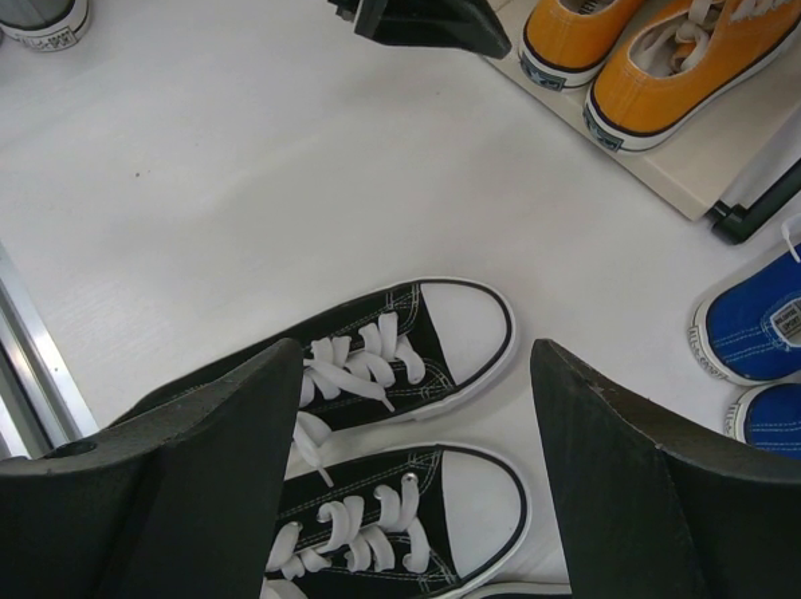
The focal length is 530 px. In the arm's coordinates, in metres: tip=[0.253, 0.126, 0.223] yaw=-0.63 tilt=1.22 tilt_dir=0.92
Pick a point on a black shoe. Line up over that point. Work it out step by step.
Black shoe: pixel (419, 521)
Where the gripper would land: (401, 416)
Error right in the image ≈ 0.010 m
Error up in the image ≈ -0.058 m
Image right, in the arm's axes = (cos(yaw), sin(yaw)) = (cos(-0.63), sin(-0.63)) = (0.808, -0.589)
Image up, in the arm's axes = (-sin(yaw), cos(yaw)) = (0.589, 0.808)
Move = error right × image right + error up × image up = 0.010 × (0.808, -0.589) + (-0.058) × (0.589, 0.808) = (-0.026, -0.053) m
Goal = tip + move = (0.253, 0.126) + (-0.026, -0.053) = (0.227, 0.073) m
Length of the move = √((-0.026)² + (-0.053)²) = 0.059 m
Lined up to begin with (within 0.02 m)? 0.059 ≥ 0.02, so no
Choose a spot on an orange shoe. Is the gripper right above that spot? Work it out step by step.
Orange shoe: pixel (741, 15)
Where the gripper would land: (401, 416)
Error right in the image ≈ 0.225 m
Error up in the image ≈ 0.259 m
Image right, in the arm's axes = (cos(yaw), sin(yaw)) = (cos(-0.63), sin(-0.63)) = (0.808, -0.589)
Image up, in the arm's axes = (-sin(yaw), cos(yaw)) = (0.589, 0.808)
Move = error right × image right + error up × image up = 0.225 × (0.808, -0.589) + 0.259 × (0.589, 0.808) = (0.334, 0.077) m
Goal = tip + move = (0.253, 0.126) + (0.334, 0.077) = (0.587, 0.203) m
Length of the move = √(0.334² + 0.077²) = 0.343 m
Lined up (within 0.02 m)? 0.343 ≥ 0.02, so no
